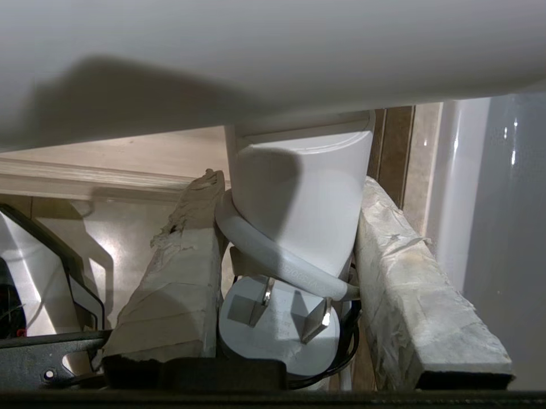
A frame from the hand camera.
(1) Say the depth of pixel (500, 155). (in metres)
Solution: Depth: 0.529 m.
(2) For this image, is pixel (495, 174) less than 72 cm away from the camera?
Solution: Yes.
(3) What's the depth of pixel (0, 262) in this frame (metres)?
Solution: Its depth is about 0.745 m.
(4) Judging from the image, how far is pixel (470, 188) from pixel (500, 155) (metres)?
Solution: Roughly 0.065 m in a straight line.
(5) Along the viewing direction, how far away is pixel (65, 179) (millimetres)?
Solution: Pixel (65, 179) sits about 577 mm away.
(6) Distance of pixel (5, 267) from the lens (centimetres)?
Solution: Maybe 75.2 cm.
